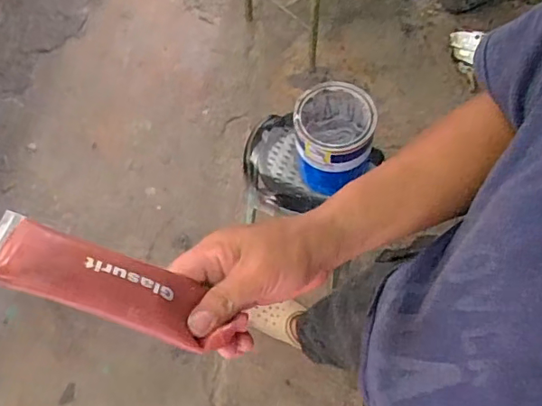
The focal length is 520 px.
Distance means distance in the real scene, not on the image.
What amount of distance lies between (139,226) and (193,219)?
164 mm

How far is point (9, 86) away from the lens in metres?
1.963

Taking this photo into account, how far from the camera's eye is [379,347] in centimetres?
45.5

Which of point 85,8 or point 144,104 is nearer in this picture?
point 144,104

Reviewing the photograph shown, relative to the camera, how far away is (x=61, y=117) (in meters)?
1.852

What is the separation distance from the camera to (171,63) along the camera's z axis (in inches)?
73.56

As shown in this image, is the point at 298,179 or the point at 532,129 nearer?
the point at 532,129

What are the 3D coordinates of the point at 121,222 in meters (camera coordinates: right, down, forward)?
(-0.453, 0.057, 1.627)

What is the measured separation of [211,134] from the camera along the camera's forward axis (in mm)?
1771

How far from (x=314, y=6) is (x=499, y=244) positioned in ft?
5.222

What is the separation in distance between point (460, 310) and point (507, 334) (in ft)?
0.138

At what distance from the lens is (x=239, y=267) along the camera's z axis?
0.371 meters

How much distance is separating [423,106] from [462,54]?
281mm

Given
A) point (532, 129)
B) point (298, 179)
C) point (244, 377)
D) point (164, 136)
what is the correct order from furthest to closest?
point (164, 136), point (244, 377), point (298, 179), point (532, 129)

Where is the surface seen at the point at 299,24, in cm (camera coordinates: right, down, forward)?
(9.7, -60.7, 174.1)

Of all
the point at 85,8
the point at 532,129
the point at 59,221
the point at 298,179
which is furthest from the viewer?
the point at 85,8

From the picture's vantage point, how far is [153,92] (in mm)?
1823

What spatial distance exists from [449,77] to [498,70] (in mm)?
1506

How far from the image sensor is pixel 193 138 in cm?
176.0

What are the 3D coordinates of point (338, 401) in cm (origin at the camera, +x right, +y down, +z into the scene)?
(18.0, 52.5, 139.2)

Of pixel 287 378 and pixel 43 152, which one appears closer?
pixel 287 378

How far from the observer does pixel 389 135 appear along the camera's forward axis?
1.720 meters

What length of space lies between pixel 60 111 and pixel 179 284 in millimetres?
1692
